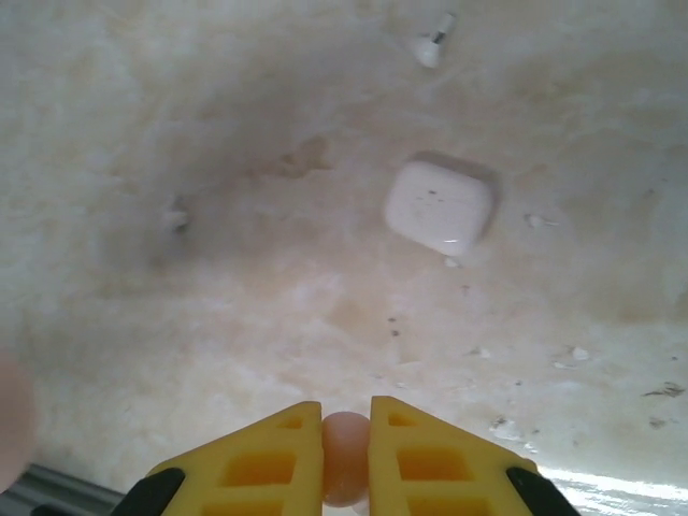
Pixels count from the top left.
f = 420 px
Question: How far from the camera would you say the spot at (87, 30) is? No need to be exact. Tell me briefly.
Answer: Close to 0.45 m.

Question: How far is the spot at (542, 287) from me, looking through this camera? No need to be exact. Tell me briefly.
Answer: Looks like 0.22 m.

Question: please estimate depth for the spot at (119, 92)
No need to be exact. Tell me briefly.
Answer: Close to 0.42 m.

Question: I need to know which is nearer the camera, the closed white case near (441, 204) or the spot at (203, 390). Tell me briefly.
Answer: The closer one is the closed white case near (441, 204).

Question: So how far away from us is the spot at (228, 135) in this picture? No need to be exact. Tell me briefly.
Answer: The spot at (228, 135) sits about 0.34 m away.

